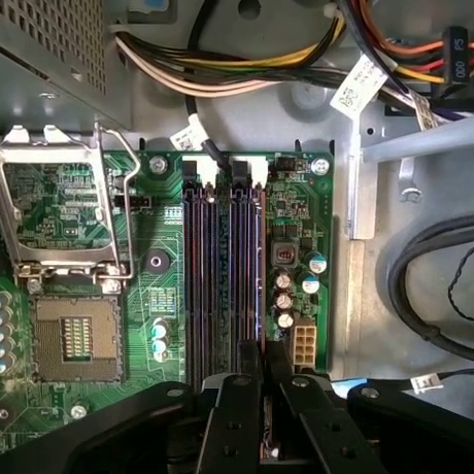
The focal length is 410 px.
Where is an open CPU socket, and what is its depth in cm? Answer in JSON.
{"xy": [74, 333], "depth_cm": 18.9}
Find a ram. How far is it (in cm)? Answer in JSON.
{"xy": [259, 266], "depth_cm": 17.5}
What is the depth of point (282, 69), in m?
0.18
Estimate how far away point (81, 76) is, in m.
0.12
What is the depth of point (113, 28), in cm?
15.5
